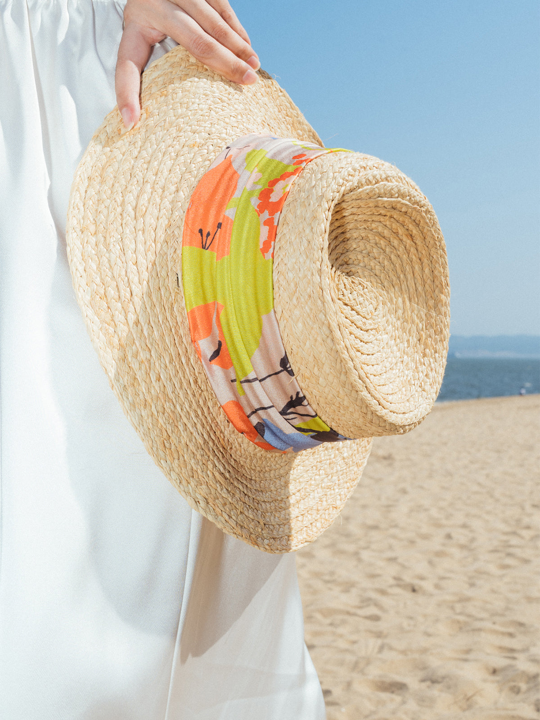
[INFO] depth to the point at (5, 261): 569mm
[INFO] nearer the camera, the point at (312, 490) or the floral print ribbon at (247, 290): the floral print ribbon at (247, 290)
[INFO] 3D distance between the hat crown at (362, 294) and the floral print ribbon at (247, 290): 106mm
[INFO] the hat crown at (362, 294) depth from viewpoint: 605mm
